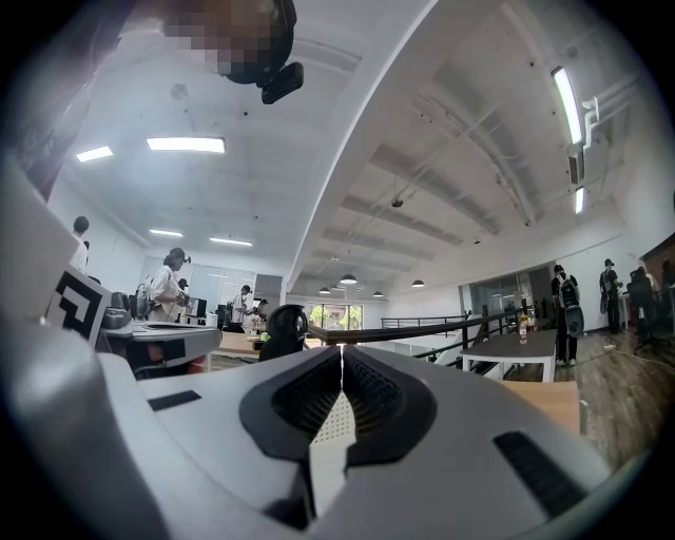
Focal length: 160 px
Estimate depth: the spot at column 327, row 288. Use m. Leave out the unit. 6.82
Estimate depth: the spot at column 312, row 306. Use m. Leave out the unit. 6.56
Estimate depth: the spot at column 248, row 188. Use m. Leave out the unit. 3.16
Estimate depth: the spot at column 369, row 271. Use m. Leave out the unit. 7.51
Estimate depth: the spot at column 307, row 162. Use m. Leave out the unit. 2.62
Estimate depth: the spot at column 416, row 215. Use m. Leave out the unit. 4.17
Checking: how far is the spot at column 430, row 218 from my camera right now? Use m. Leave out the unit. 4.25
